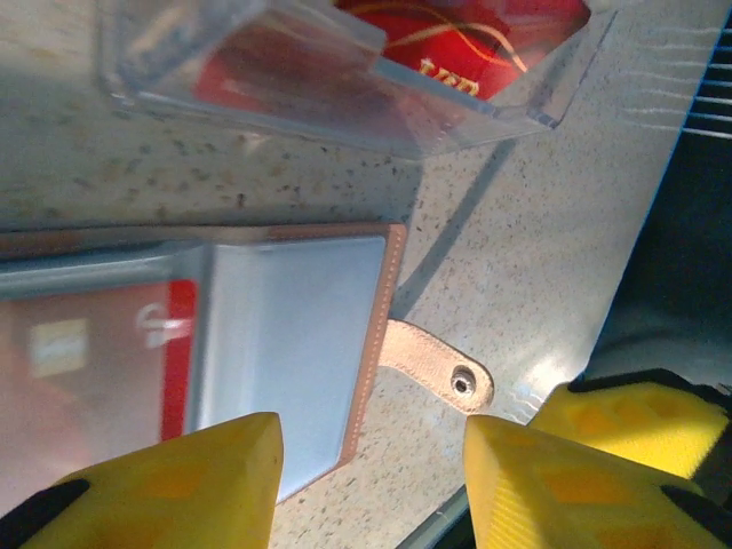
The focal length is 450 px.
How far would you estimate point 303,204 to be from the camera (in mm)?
128

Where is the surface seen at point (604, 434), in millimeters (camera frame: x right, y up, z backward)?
(63, -42, -116)

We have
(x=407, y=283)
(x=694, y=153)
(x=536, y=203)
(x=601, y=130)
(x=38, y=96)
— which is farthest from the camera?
(x=694, y=153)

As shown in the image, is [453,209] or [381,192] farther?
[453,209]

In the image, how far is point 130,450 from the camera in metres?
0.101

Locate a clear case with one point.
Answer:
(149, 57)

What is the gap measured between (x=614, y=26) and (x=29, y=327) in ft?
0.998

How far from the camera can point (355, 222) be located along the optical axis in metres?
0.145

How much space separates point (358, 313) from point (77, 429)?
85mm

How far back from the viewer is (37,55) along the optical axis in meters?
0.073

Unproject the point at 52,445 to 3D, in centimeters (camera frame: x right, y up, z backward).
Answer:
(-6.2, -3.4, -8.7)

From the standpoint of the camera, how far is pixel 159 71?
0.088 meters

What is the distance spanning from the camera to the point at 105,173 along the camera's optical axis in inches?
3.44

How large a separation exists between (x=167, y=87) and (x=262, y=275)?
47 mm

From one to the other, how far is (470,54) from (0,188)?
0.100m

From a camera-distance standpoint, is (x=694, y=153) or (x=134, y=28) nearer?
(x=134, y=28)

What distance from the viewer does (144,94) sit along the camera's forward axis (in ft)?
0.286

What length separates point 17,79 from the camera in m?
0.073
